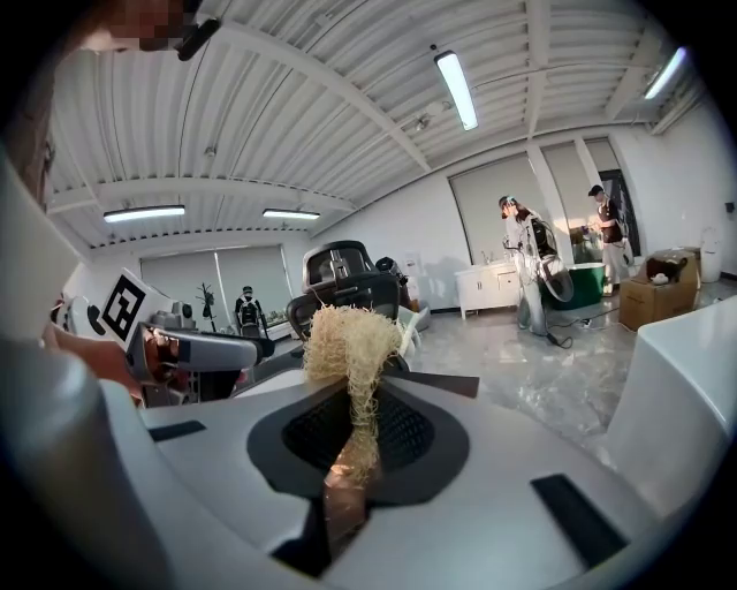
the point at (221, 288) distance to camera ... 3.225 meters.
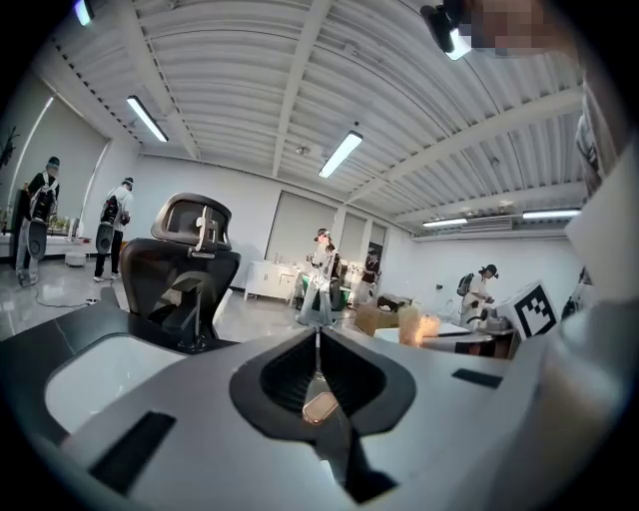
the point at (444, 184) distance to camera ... 2.119 meters.
